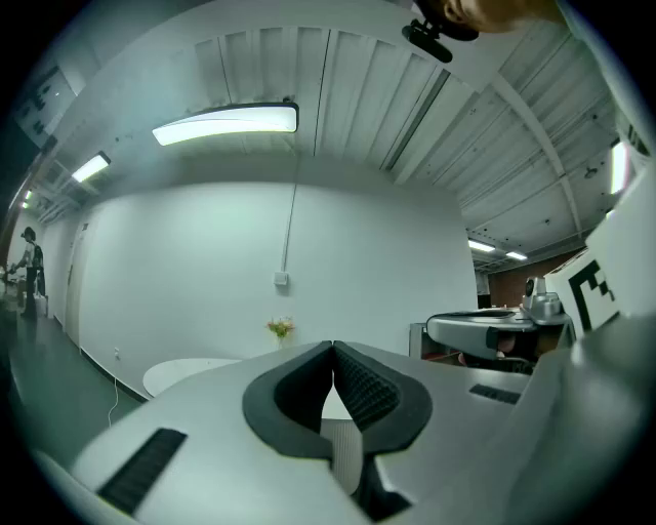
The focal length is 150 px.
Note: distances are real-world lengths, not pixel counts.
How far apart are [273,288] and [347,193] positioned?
3.367 feet

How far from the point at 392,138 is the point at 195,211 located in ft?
6.048

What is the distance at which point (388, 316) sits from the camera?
1127mm

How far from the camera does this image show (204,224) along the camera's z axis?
3.445 ft

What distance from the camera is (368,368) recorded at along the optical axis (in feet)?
0.235

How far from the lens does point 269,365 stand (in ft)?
0.238

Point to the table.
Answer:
(195, 371)

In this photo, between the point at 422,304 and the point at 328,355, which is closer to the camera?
the point at 328,355

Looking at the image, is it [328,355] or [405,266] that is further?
[405,266]

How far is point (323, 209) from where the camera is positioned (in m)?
1.241

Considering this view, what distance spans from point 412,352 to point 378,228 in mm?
1075

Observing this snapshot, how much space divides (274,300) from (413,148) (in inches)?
67.51

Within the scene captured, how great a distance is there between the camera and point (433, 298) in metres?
1.232

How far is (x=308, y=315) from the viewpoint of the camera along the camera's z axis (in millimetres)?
1033

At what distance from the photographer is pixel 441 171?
138.5cm

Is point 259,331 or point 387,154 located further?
point 387,154

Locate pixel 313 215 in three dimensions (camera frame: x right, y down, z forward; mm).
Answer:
(-146, -387, 1212)

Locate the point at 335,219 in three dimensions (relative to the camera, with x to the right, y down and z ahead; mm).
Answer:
(36, -359, 1237)
